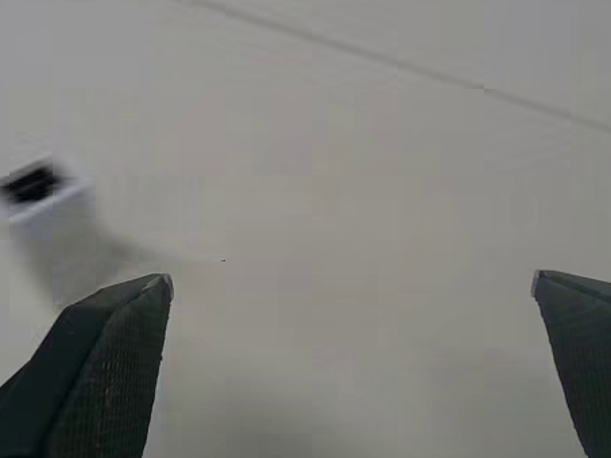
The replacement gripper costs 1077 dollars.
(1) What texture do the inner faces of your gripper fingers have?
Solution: Fine ridges in a grid-like pattern
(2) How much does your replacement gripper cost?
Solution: The replacement gripper costs 1077 dollars.
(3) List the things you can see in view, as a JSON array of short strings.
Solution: ["small white boxy object with a dark opening", "two dark gripper fingers", "pale surface"]
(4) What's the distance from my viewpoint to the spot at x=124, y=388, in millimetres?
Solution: Its depth is about 75 millimetres.
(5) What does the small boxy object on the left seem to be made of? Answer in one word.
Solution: Plastic
